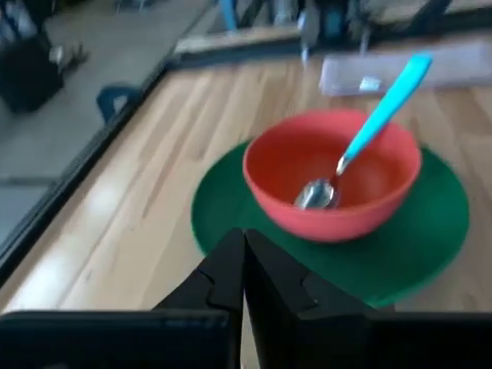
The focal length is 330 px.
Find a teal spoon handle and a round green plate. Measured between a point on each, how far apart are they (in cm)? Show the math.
Teal spoon handle: pixel (407, 82), depth ≈ 29.1 cm
Round green plate: pixel (380, 265), depth ≈ 28.2 cm
Gap across the image ≈ 16.2 cm
Depth gap = 29.1 - 28.2 = 0.9 cm
Straight-line distance = √(gap across the image² + depth gap²) = √(16.2² + 0.9²) = 16.2 cm
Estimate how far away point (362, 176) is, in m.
0.33
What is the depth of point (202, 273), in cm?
7.3
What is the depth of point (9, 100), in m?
3.28
